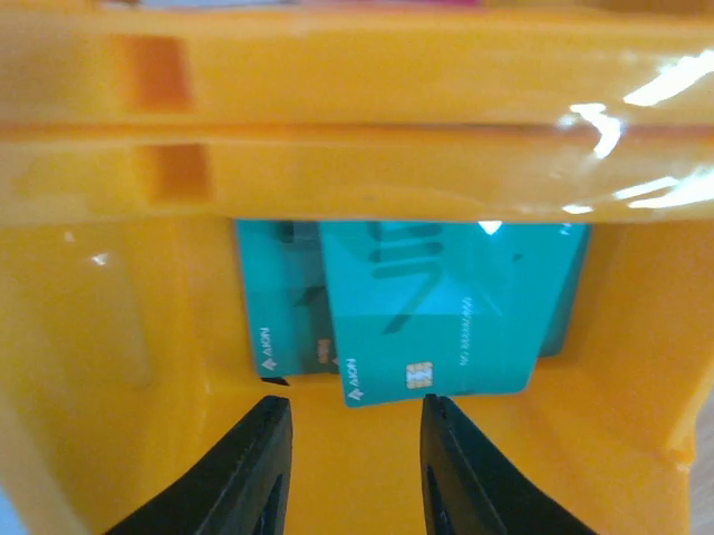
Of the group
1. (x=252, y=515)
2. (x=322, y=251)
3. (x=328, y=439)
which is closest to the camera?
(x=252, y=515)

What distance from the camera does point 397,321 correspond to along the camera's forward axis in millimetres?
131

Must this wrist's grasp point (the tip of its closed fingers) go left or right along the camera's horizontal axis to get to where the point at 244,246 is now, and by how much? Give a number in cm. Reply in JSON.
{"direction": "left", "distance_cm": 3.2}

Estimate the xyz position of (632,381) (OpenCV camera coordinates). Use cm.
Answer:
(9.2, 3.9, 14.2)

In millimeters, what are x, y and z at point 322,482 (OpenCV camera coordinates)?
(-9, 64, 127)

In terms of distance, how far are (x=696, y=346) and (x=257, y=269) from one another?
126 millimetres

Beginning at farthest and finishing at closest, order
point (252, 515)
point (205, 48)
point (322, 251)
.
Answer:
1. point (322, 251)
2. point (252, 515)
3. point (205, 48)

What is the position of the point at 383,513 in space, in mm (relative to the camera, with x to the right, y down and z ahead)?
(8, 69, 120)

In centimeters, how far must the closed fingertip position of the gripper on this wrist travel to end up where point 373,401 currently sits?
5.4

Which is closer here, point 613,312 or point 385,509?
point 385,509

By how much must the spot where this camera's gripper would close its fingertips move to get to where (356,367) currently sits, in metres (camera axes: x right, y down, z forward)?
(0.000, -0.001, 0.043)

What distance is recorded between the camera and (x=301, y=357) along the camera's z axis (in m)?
0.148

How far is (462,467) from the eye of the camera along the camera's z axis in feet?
0.221

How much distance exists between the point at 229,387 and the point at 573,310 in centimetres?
12.4

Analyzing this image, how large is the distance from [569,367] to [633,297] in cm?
3.8

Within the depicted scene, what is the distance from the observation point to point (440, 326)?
0.441 feet

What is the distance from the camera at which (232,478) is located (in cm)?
6.2

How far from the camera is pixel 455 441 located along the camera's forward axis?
7.2 cm

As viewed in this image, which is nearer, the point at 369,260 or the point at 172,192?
the point at 172,192

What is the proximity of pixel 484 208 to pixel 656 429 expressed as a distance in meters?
0.132

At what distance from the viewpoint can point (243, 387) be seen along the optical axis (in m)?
0.150

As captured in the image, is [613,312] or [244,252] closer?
[244,252]

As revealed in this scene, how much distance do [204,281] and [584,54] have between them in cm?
11.5

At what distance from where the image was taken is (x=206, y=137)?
0.042 m

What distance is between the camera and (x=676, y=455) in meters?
0.133

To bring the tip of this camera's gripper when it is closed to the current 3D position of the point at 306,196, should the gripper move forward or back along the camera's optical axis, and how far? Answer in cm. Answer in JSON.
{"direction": "back", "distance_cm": 4.9}

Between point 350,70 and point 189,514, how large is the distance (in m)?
0.054
